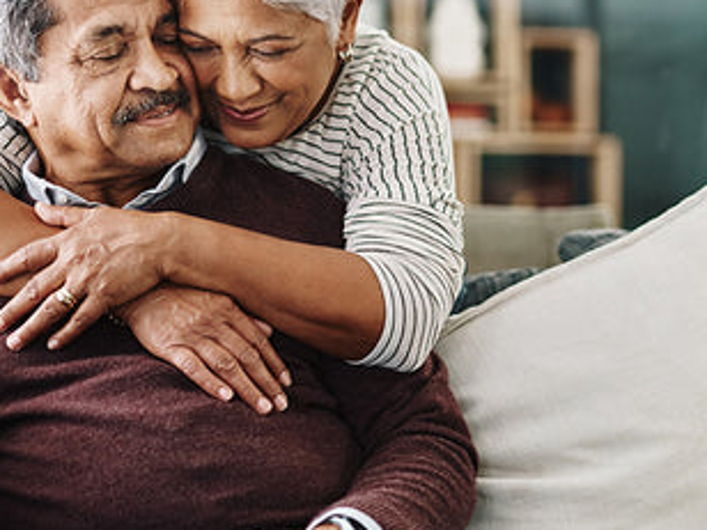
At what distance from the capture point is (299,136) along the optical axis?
141 cm

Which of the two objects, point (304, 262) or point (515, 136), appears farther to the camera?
point (515, 136)

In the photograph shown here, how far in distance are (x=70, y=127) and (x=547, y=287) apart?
58 centimetres

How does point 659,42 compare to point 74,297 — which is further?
point 659,42

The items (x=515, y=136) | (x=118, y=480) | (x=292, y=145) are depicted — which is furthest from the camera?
(x=515, y=136)

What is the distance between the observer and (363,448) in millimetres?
1336

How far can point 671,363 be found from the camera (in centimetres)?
140

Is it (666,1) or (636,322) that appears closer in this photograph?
(636,322)

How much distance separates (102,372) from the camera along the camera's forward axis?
49.5 inches

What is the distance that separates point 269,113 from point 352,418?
0.35 metres

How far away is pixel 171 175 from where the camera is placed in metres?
1.36

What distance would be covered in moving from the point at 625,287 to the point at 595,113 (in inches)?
155

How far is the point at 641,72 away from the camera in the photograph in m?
5.29

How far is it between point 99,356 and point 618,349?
0.59 m

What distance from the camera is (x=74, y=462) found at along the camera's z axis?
1209mm

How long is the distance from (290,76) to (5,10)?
310 millimetres

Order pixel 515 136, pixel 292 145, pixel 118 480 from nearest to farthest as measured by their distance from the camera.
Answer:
1. pixel 118 480
2. pixel 292 145
3. pixel 515 136

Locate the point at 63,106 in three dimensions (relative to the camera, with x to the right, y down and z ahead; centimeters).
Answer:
(-31, -17, 133)

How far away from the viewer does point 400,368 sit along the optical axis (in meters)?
1.32

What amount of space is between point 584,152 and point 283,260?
163 inches

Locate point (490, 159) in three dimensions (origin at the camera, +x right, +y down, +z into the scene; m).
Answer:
(0.58, -0.45, 5.15)

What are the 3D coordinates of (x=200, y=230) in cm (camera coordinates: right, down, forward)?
(-15, -4, 125)

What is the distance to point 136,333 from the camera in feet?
4.11
